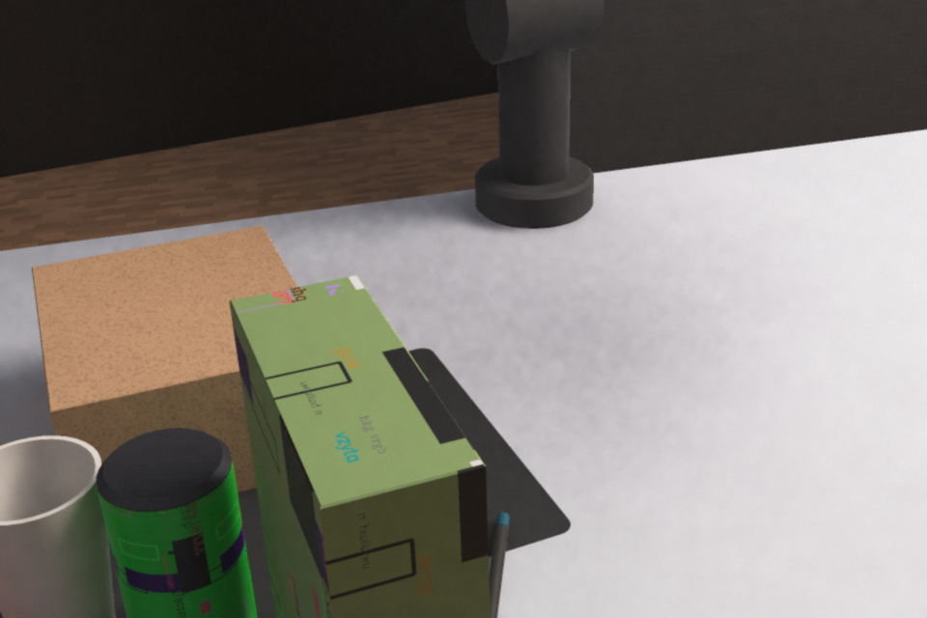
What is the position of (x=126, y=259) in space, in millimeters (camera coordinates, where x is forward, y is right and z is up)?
(844, -246, 36)

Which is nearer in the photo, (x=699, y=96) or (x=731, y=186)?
(x=731, y=186)

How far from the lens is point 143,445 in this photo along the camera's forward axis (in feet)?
1.91

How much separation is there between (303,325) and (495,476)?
284mm

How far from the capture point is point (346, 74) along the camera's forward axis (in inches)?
122.19

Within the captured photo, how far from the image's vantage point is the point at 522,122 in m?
1.05

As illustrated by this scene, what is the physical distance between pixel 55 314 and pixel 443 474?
45.7 cm

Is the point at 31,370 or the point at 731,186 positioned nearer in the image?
the point at 31,370

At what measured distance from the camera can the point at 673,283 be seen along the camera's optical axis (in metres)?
0.98

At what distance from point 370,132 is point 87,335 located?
2.36 m

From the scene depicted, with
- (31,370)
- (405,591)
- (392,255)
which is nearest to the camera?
(405,591)

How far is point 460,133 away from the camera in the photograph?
3026 mm

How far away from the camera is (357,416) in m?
0.44

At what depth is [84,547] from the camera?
58.8 centimetres

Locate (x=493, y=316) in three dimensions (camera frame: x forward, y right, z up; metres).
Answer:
(0.938, 0.025, -0.006)

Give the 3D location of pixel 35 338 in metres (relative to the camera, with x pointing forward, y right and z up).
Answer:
(0.931, -0.345, -0.024)

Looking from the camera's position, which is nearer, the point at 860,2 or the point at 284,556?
the point at 284,556

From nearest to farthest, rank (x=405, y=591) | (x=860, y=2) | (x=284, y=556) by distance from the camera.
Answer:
(x=405, y=591) < (x=284, y=556) < (x=860, y=2)

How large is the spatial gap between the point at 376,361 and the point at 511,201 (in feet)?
2.01

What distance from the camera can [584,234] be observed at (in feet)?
3.51

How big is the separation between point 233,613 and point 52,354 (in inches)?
9.11

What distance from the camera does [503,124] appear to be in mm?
1072

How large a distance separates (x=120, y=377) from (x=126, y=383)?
1.0cm
